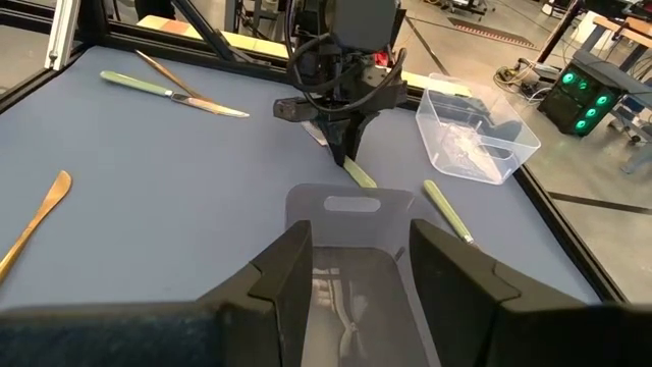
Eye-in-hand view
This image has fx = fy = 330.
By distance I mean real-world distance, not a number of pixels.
Operator: Next, the distance between the spot at 577,109 and the spot at 303,146. Reply in plain English.
Robot: Just about 323.6 centimeters.
Operator: what depth is the spot at 577,147 at
Reply in plain English.
Robot: Around 275.0 centimeters.
Operator: What's the z-distance of the spot at 303,146 from the camera? Reply in plain English.
Robot: Its depth is about 47.6 centimeters.
Operator: Pick the nearer of the spot at 577,109 and the spot at 322,147. Reply in plain English.
Robot: The spot at 322,147 is closer.
Operator: Is the spot at 139,105 less than 24 centimeters out from the lens?
Robot: no
Operator: Give me the depth of the spot at 64,107. Reply in plain English.
Robot: Maybe 42.6 centimeters.
Operator: What distance is the spot at 60,160 from the camera at? Reply in plain English.
Robot: It's about 35.9 centimeters away.
Operator: How far is the spot at 60,160 from the spot at 64,107? Reply in plain English.
Robot: I get 11.0 centimeters.
